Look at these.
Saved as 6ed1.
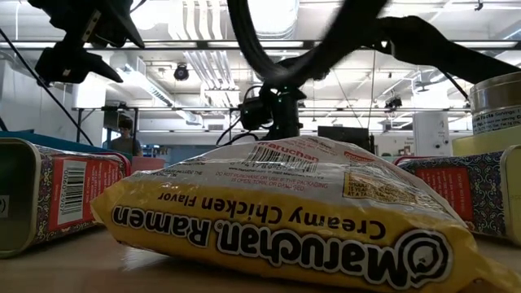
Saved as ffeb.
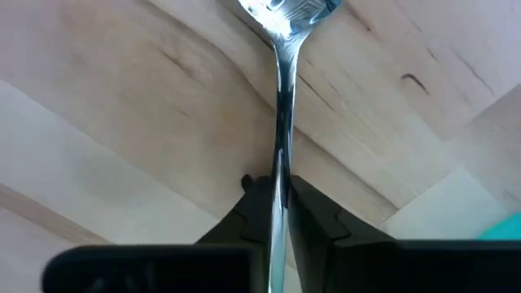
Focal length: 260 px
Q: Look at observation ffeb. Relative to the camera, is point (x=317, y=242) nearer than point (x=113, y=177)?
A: yes
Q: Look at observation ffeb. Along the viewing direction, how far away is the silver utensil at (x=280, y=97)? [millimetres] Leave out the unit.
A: 92
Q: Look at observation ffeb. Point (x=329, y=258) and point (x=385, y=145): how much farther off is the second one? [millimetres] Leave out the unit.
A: 35
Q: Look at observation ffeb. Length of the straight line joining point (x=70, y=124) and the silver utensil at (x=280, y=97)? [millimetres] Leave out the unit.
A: 78
